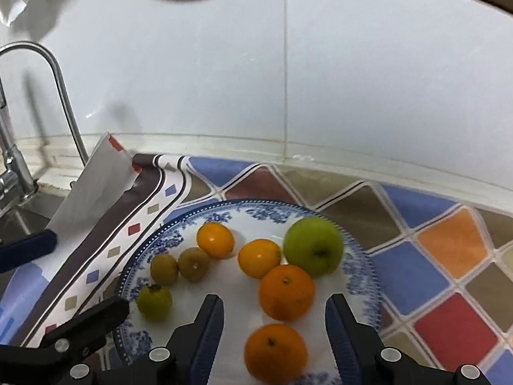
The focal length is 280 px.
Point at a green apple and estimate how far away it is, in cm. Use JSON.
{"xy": [313, 246], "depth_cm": 21.0}
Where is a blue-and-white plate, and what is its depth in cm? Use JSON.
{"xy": [352, 276], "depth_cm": 22.4}
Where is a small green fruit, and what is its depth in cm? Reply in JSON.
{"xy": [154, 300], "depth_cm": 19.1}
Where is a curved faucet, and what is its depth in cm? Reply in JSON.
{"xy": [60, 83], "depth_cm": 20.4}
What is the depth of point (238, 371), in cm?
17.2
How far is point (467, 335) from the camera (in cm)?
18.3
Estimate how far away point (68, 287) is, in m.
0.225
